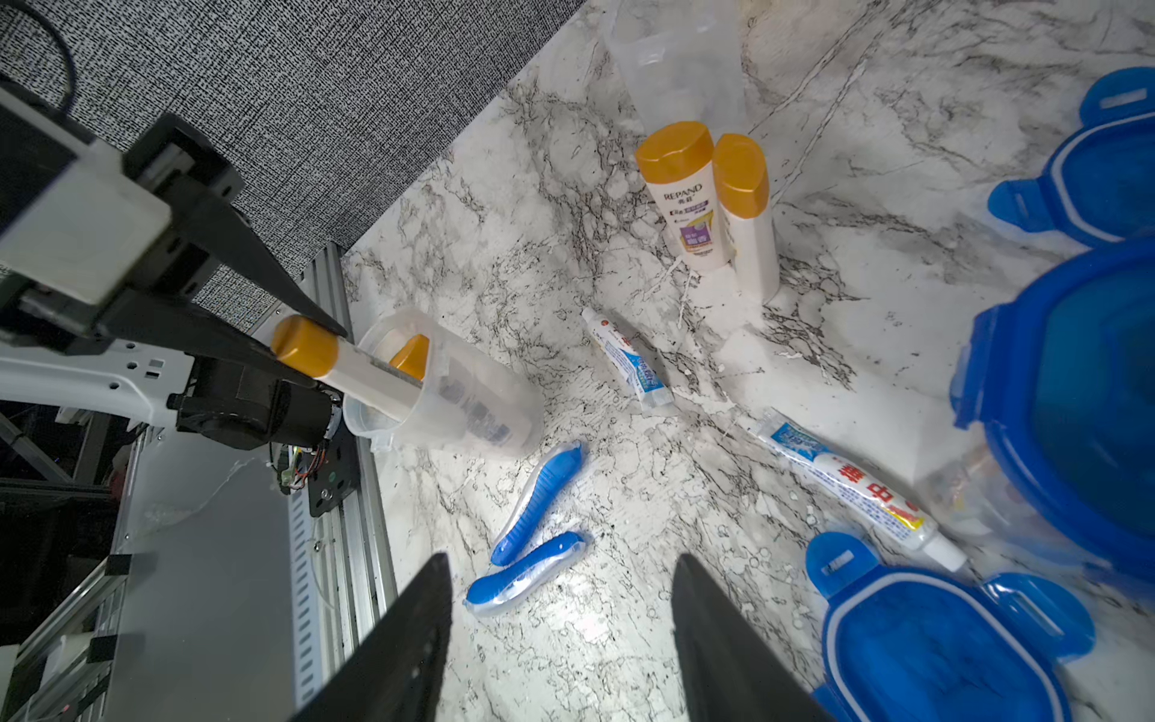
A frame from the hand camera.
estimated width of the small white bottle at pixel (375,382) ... 0.023 meters.
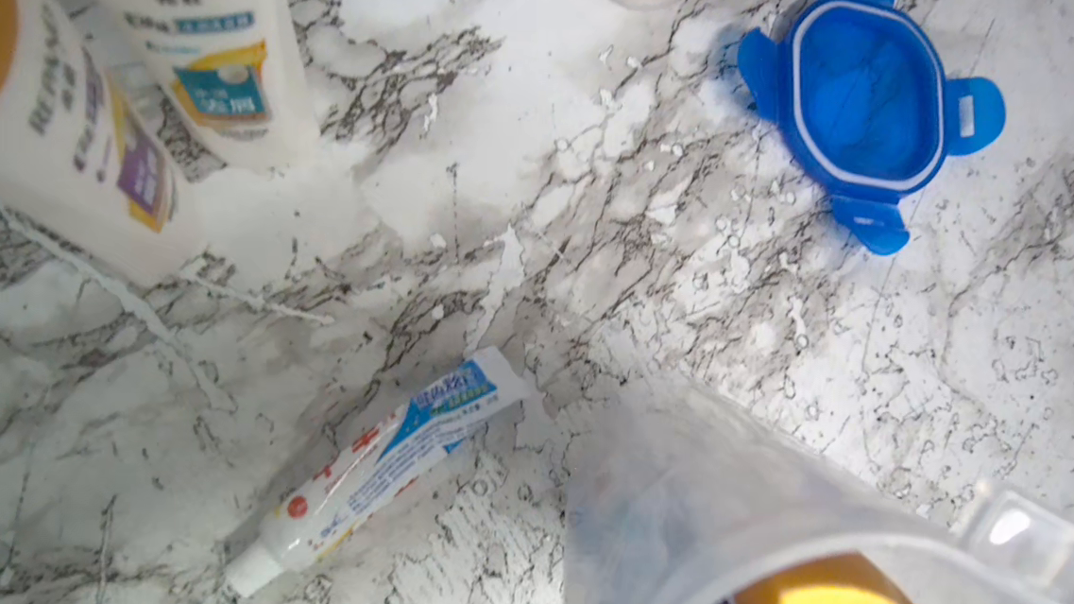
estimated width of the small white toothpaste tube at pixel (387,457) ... 0.022 meters.
